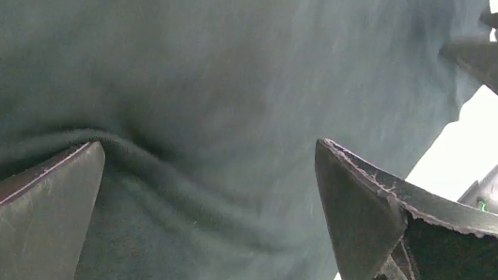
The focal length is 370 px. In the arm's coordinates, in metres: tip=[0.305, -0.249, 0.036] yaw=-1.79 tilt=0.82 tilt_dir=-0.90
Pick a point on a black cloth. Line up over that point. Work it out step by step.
Black cloth: pixel (205, 17)
Going straight down, the gripper lands at: (174, 127)
Offset right in the image ≈ 0.017 m
Offset up in the image ≈ 0.050 m
Image right, in the arm's axes = (cos(yaw), sin(yaw)) = (cos(-1.79), sin(-1.79)) = (-0.217, -0.976)
Image up, in the arm's axes = (-sin(yaw), cos(yaw)) = (0.976, -0.217)
Move = offset right × image right + offset up × image up = 0.017 × (-0.217, -0.976) + 0.050 × (0.976, -0.217) = (0.045, -0.027) m
New position = tip + move = (0.305, -0.249) + (0.045, -0.027) = (0.350, -0.276) m
Distance to move = √(0.045² + (-0.027)²) = 0.052 m
Lined up before the move (within 0.02 m)? 0.052 ≥ 0.02, so no
